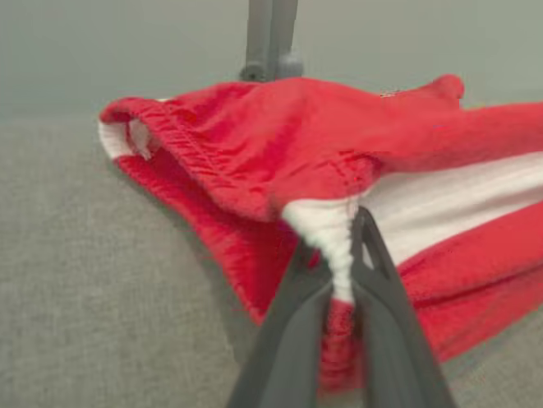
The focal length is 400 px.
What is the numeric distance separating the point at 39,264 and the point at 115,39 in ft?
1.15

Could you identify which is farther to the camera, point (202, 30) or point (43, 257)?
point (202, 30)

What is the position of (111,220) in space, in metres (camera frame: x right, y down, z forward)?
(-0.067, 0.007, 0.181)

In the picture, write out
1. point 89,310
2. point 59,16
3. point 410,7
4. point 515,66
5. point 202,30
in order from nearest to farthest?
1. point 89,310
2. point 59,16
3. point 202,30
4. point 410,7
5. point 515,66

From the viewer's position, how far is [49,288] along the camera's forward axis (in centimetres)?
15.5

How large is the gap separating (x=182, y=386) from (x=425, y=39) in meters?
0.59

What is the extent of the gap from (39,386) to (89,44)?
0.40 meters

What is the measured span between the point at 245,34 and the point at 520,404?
1.502ft

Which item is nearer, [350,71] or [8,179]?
[8,179]

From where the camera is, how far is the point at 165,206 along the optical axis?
19.0cm

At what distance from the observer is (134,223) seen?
0.18 m

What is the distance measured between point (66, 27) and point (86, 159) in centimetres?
28.6

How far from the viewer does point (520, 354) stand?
160mm

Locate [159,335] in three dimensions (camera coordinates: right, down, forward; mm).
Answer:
(-38, 46, 146)

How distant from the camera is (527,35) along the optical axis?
2.031ft

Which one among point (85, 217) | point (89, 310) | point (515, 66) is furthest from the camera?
point (515, 66)

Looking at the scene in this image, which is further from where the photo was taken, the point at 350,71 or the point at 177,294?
the point at 350,71

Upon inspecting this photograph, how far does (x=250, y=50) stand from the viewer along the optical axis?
1.638ft

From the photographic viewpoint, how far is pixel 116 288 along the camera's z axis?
0.16 metres

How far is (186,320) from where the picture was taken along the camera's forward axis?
0.15m

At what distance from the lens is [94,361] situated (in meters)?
0.14

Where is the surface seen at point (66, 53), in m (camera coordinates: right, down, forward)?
(-0.209, -0.155, 0.437)

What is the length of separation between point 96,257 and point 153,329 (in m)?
0.04
